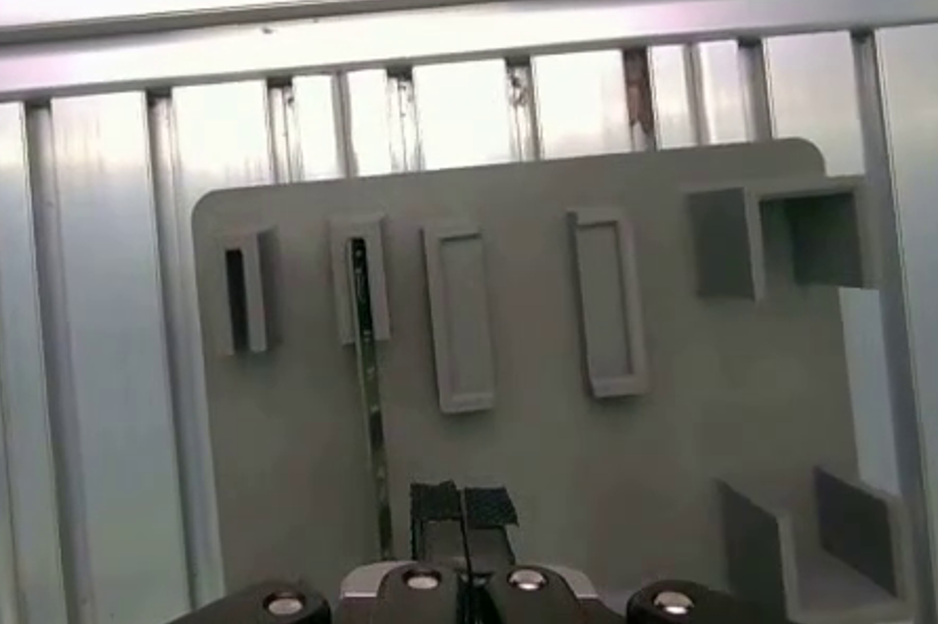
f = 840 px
1. What does the small grey slot block seen at [600, 230] measure lengthwise? Measure in m.
~0.058 m
2. Looking at the picture, what's the actual width of the small grey slot block seen at [600, 230]? Measure in m.
~0.019 m
